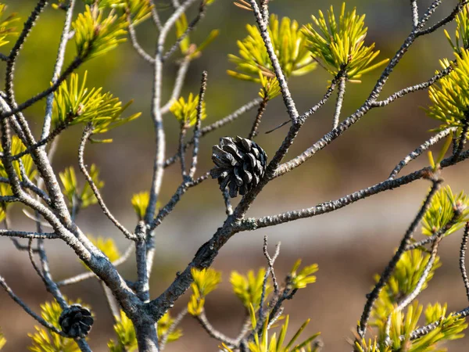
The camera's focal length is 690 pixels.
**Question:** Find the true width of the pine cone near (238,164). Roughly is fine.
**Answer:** 39 mm

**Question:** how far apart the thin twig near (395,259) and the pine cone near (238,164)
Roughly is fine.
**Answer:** 128 mm

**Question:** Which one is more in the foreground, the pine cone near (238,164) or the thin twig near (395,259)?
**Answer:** The thin twig

